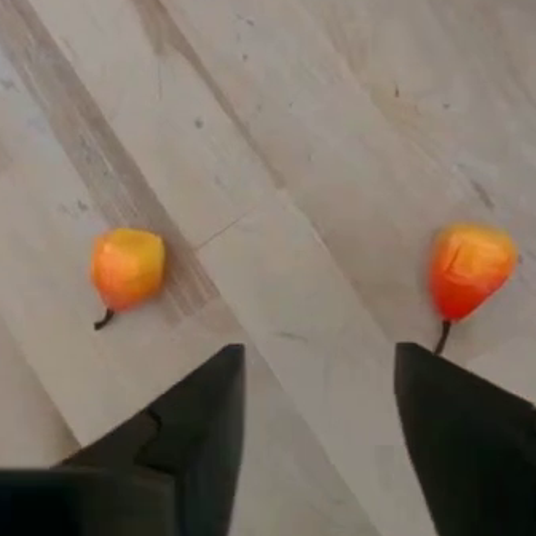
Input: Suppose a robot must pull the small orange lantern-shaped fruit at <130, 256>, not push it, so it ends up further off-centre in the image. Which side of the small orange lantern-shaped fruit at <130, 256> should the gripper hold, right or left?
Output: left
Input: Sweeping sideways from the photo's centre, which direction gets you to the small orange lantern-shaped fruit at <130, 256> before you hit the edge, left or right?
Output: left
